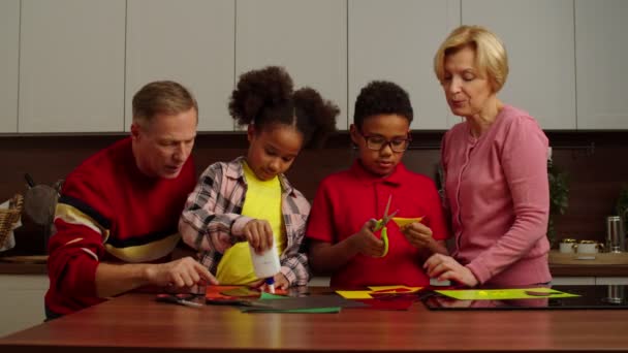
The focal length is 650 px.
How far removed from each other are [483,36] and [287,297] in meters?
0.75

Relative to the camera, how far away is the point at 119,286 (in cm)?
128

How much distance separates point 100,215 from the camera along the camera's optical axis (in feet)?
4.60

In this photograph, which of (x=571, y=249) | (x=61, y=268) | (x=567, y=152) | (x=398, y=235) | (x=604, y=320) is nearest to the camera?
(x=604, y=320)

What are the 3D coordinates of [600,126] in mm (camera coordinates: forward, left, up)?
(2639, -1167, 204)

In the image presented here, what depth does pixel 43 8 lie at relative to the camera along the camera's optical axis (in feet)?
8.97

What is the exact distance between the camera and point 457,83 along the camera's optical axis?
1.46 metres

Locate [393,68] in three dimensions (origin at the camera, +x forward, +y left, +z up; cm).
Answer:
(267, -33, 44)

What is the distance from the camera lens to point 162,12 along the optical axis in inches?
107

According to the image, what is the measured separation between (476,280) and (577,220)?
1.80 m

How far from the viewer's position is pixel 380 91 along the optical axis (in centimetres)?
165

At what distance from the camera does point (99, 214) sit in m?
1.40

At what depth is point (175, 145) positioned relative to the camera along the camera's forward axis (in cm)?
144

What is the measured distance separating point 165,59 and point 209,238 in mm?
1508

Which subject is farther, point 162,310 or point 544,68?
point 544,68

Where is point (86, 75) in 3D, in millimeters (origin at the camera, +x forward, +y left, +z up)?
(2721, 956, 423)

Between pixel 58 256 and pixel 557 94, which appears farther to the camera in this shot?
pixel 557 94

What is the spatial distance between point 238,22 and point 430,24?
0.80 metres

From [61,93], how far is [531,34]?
197 cm

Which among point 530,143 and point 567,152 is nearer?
point 530,143

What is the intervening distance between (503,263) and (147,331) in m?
0.78

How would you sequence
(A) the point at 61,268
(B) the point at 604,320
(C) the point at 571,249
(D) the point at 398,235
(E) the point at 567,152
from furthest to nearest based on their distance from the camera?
1. (E) the point at 567,152
2. (C) the point at 571,249
3. (D) the point at 398,235
4. (A) the point at 61,268
5. (B) the point at 604,320

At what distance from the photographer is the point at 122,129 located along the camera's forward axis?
107 inches
